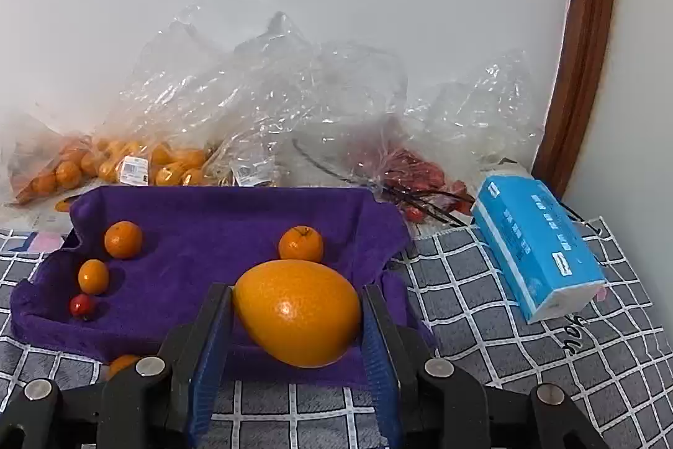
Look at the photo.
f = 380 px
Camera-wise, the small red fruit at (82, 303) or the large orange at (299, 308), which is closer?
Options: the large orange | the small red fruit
the large orange
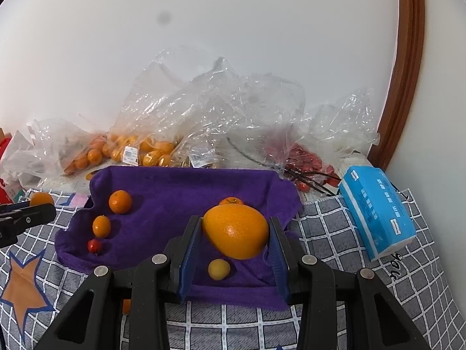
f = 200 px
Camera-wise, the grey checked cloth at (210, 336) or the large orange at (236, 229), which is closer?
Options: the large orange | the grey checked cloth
the large orange
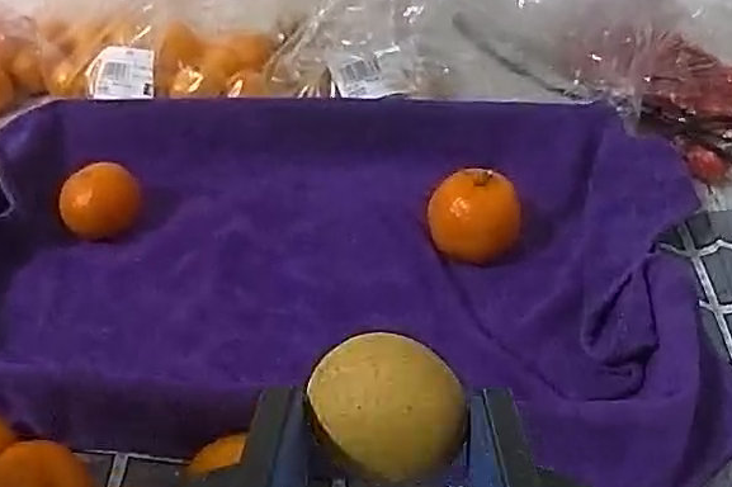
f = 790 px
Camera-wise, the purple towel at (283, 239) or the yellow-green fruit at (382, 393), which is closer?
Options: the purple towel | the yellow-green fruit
the yellow-green fruit
